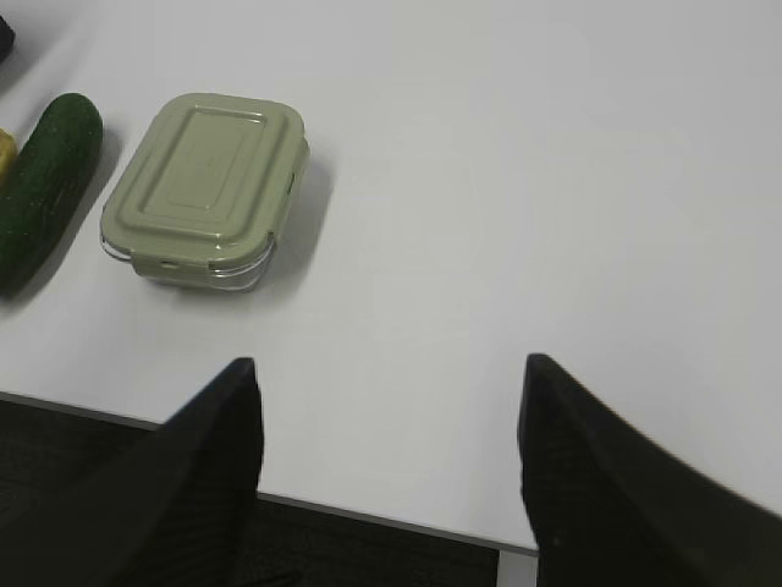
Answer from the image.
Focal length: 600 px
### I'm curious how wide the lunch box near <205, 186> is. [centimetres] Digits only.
10.7

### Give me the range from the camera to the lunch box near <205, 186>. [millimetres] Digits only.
371

